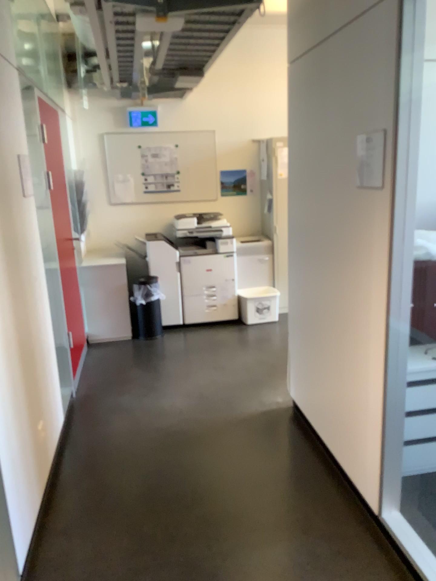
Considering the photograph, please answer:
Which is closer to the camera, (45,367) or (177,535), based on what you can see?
(177,535)

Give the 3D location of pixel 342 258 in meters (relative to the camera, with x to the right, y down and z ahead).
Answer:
(0.59, -0.12, 2.25)

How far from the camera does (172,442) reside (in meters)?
2.87

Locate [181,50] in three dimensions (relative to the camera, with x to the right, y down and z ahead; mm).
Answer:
(-217, -1438, 2945)

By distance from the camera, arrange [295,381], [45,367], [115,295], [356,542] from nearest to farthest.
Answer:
[356,542] < [45,367] < [295,381] < [115,295]

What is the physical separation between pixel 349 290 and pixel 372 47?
100cm

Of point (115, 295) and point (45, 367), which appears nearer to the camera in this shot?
point (45, 367)

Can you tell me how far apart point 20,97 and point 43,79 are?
22.3 inches

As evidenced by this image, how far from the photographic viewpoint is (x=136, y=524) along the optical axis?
2217 mm

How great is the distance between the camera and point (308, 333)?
2816 millimetres

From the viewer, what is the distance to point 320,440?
9.12 feet

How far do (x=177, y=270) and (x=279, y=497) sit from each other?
288cm

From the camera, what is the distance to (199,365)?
3.97 meters

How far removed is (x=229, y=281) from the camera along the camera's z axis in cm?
498

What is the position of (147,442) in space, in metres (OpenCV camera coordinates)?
(-0.42, 0.95, 2.89)

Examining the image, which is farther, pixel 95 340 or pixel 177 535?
pixel 95 340

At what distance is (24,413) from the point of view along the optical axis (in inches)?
82.1

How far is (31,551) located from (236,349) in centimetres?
249

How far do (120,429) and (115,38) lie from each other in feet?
7.59

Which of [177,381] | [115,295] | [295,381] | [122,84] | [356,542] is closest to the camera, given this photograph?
[356,542]

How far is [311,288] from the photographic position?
2.72m

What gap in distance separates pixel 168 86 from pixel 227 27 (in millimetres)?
1620

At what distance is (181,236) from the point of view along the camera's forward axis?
4.88 m
